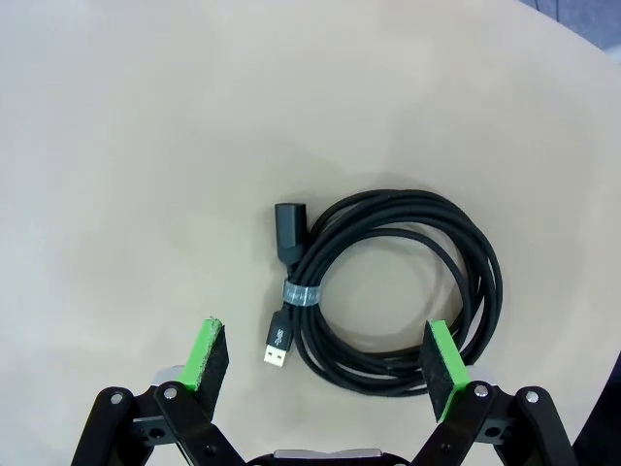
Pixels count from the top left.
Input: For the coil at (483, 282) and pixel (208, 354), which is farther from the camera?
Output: coil at (483, 282)
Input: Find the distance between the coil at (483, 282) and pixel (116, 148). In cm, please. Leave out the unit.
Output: 24.1
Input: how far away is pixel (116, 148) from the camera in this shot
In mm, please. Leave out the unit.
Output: 194
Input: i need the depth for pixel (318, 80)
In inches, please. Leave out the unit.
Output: 7.5
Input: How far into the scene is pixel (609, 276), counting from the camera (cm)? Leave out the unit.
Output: 21.0
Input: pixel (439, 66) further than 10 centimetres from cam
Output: yes
